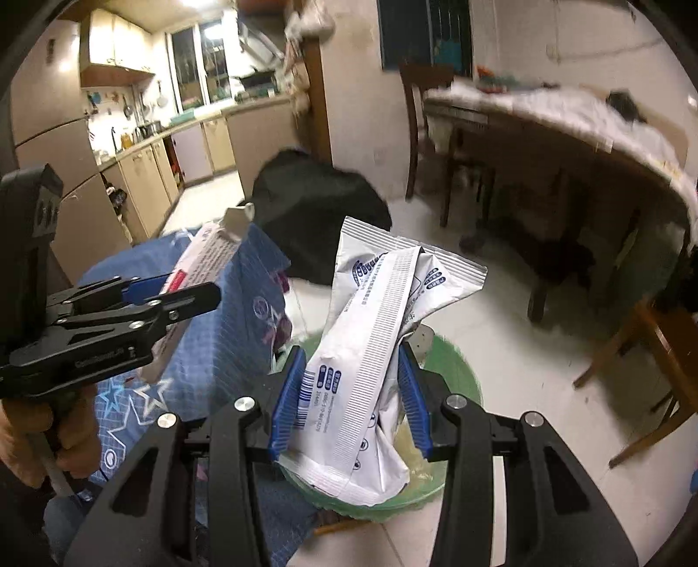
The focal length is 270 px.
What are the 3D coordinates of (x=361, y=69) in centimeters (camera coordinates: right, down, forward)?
(5.3, -122.8, 111.8)

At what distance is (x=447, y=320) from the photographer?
3.119 feet

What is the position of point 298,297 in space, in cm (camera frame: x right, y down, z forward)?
(-22.1, 3.3, 110.1)

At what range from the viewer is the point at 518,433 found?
0.06 m

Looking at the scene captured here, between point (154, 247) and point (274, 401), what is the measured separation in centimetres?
63.0

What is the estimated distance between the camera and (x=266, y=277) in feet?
1.80

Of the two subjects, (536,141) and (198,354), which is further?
(536,141)

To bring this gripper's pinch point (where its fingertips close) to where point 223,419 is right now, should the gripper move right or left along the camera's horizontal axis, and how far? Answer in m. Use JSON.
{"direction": "left", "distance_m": 0.040}

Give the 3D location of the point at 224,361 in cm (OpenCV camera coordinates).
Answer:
(-16.4, 9.3, 30.8)

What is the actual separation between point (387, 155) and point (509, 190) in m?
0.79

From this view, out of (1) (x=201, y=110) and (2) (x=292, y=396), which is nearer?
(2) (x=292, y=396)

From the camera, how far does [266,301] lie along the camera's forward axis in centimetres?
54.2

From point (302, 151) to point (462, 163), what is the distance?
0.92 meters

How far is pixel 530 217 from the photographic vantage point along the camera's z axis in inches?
36.55

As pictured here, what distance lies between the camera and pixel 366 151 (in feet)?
4.84

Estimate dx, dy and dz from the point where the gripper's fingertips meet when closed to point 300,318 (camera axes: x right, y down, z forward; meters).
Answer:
(-0.198, 0.073, 0.890)

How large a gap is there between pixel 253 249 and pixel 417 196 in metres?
1.53

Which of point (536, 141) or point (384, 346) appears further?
point (536, 141)

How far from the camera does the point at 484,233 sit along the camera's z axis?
1.07 metres

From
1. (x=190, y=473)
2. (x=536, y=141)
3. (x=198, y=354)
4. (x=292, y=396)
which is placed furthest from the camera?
(x=536, y=141)

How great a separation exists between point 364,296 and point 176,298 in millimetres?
94

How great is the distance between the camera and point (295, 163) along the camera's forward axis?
4.488ft

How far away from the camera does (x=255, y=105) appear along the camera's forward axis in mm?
1287

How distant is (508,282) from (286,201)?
3.513 feet

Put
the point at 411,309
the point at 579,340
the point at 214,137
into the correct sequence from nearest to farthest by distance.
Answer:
the point at 411,309 < the point at 579,340 < the point at 214,137

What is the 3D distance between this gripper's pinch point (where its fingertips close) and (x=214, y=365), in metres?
0.24

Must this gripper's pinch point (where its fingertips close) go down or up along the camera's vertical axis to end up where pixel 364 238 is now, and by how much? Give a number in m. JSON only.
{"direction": "up", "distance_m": 0.064}
